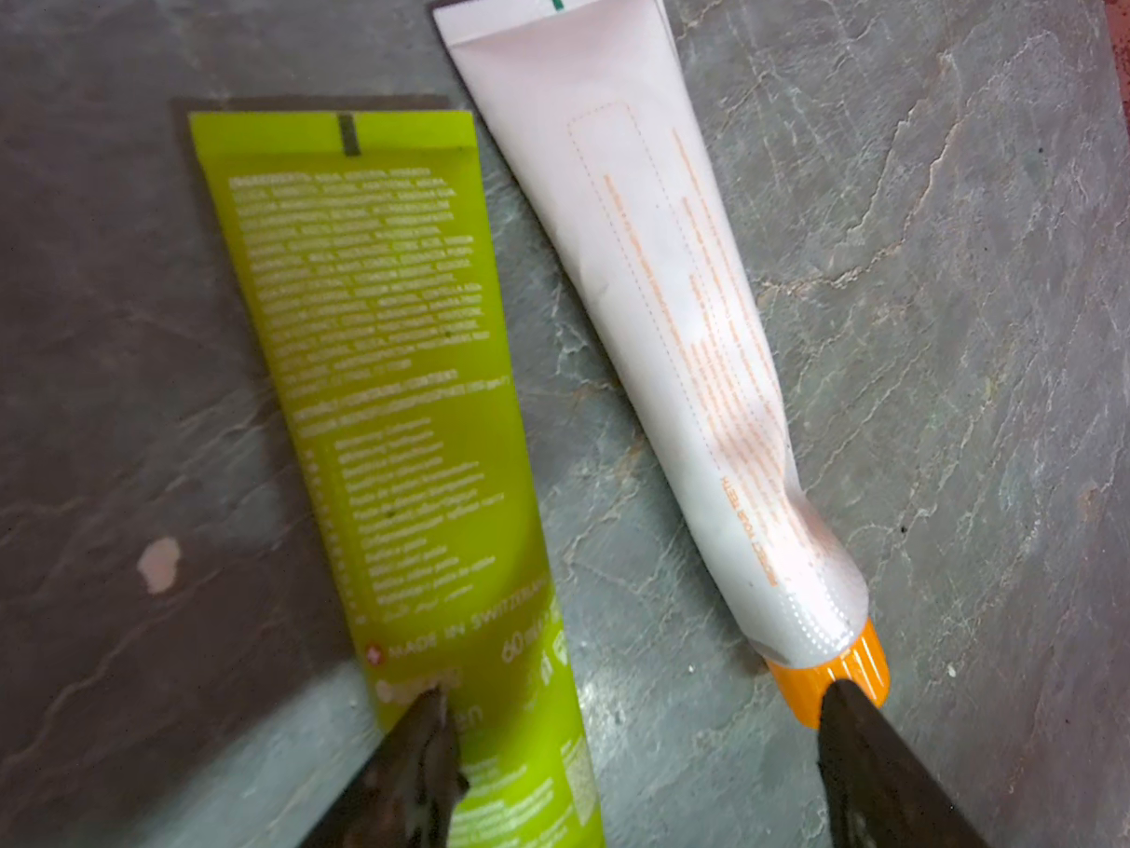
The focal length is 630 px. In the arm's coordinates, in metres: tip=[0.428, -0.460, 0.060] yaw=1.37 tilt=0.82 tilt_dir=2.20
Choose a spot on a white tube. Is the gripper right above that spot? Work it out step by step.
White tube: pixel (562, 50)
Going straight down, the gripper lands at: (554, 660)
Offset right in the picture ≈ 0.000 m
Offset up in the picture ≈ 0.112 m
Picture right, in the arm's axes = (cos(yaw), sin(yaw)) = (cos(1.37), sin(1.37)) = (0.199, 0.980)
Picture up, in the arm's axes = (-sin(yaw), cos(yaw)) = (-0.980, 0.199)
Move = offset right × picture right + offset up × picture up = 0.000 × (0.199, 0.980) + 0.112 × (-0.980, 0.199) = (-0.110, 0.022) m
Target = tip + move = (0.428, -0.460) + (-0.110, 0.022) = (0.318, -0.438) m
Distance to move = √((-0.110)² + 0.022²) = 0.112 m
Lined up (within 0.02 m)? 0.112 ≥ 0.02, so no
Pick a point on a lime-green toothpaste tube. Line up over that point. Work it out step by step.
Lime-green toothpaste tube: pixel (350, 198)
Going straight down, the gripper lands at: (554, 660)
Offset right in the picture ≈ -0.038 m
Offset up in the picture ≈ 0.077 m
Picture right, in the arm's axes = (cos(yaw), sin(yaw)) = (cos(1.37), sin(1.37)) = (0.199, 0.980)
Picture up, in the arm's axes = (-sin(yaw), cos(yaw)) = (-0.980, 0.199)
Move = offset right × picture right + offset up × picture up = -0.038 × (0.199, 0.980) + 0.077 × (-0.980, 0.199) = (-0.083, -0.022) m
Target = tip + move = (0.428, -0.460) + (-0.083, -0.022) = (0.345, -0.482) m
Distance to move = √((-0.083)² + (-0.022)²) = 0.086 m
Already lined up (within 0.02 m)? 0.086 ≥ 0.02, so no
